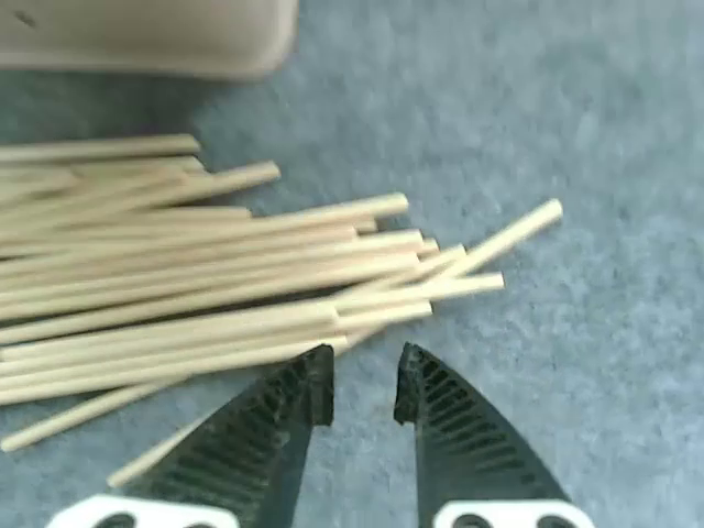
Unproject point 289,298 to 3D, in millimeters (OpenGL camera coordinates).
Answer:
(-28, -13, -182)

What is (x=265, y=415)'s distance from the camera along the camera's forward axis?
10.0cm

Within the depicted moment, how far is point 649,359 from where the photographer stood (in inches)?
6.61

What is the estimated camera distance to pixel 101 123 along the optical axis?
0.197 meters

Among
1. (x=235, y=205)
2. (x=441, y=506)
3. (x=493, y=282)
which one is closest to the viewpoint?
(x=441, y=506)

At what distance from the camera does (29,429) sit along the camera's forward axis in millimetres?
192

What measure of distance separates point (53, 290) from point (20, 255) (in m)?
0.020

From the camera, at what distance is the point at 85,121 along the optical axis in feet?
0.648

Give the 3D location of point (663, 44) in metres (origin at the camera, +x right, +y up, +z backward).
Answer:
(0.104, 0.077, -0.173)

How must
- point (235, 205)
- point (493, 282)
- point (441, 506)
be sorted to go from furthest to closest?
point (235, 205)
point (493, 282)
point (441, 506)

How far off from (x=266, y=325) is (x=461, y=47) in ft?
0.404

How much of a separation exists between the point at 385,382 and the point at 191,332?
0.241 ft

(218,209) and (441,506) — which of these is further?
(218,209)

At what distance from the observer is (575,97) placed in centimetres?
17.5

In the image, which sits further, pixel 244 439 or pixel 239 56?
pixel 239 56

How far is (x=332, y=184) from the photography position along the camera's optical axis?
184 millimetres

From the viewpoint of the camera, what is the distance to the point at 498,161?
177 mm

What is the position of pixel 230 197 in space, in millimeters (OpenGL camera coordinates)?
(-51, 25, -188)

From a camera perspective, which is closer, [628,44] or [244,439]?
[244,439]

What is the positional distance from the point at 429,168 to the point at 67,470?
17.9 cm

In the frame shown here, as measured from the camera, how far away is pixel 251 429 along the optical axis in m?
0.096

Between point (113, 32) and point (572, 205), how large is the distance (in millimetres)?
170

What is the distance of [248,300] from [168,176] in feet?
0.178
